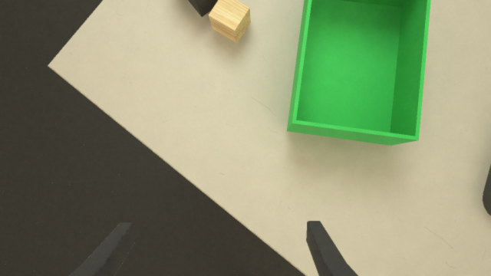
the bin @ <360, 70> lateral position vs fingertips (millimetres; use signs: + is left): -183
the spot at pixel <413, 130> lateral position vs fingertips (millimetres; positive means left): -214
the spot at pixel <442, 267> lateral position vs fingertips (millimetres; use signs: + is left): -280
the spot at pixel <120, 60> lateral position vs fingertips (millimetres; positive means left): 180
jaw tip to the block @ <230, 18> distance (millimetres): 352
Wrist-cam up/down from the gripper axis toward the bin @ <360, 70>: up
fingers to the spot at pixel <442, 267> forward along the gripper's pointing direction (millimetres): 232
